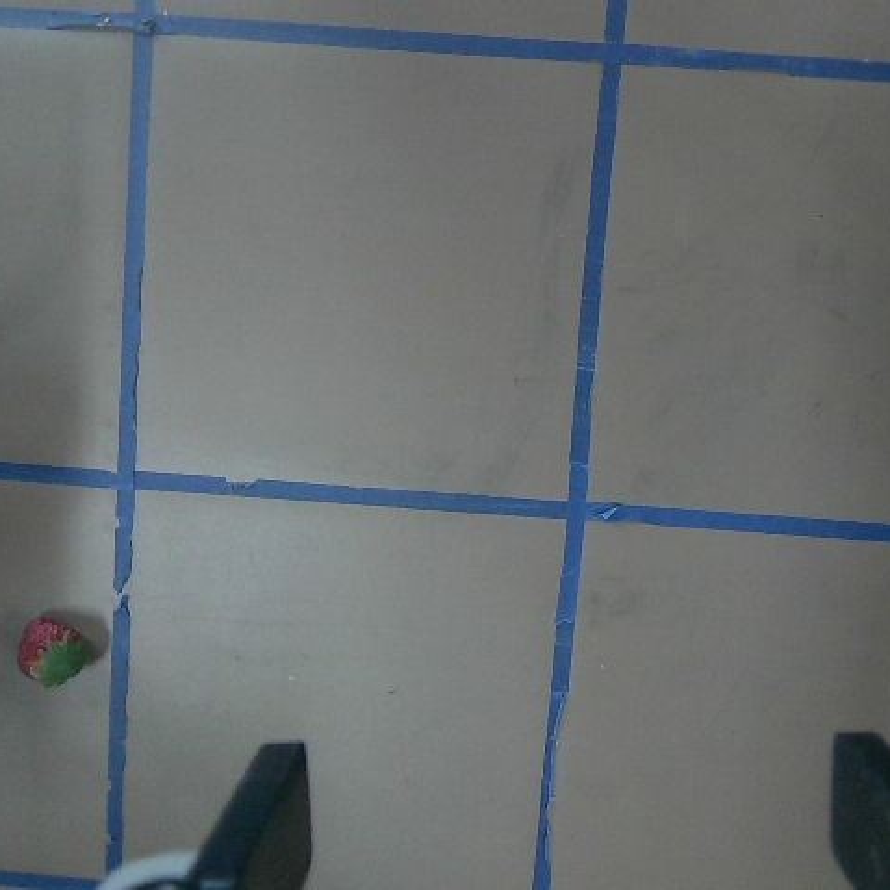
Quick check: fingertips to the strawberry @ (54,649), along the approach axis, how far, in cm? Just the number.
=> 28.3
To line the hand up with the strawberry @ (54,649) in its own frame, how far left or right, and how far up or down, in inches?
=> left: 9.8 / down: 3.1
